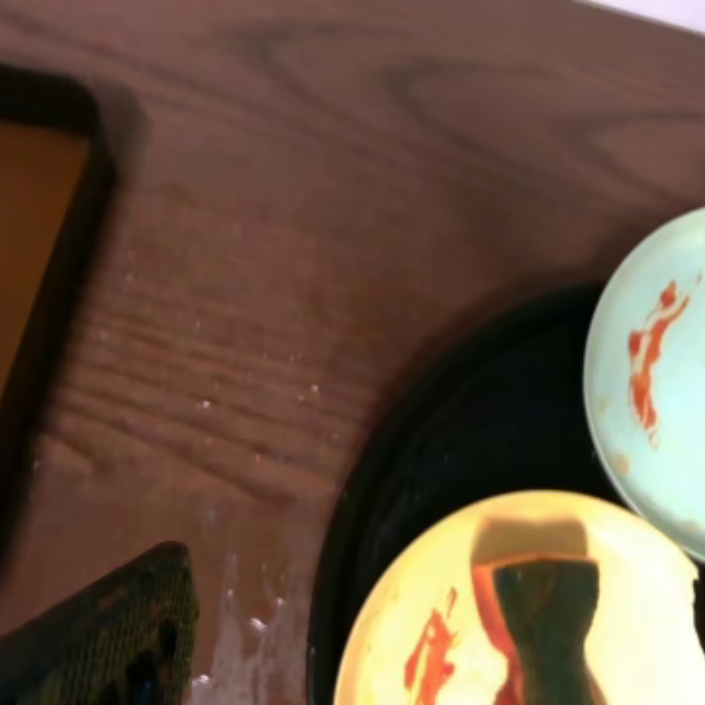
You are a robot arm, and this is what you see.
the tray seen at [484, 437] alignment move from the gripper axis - 0.019 m right, 0.107 m down
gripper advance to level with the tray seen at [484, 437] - 0.199 m
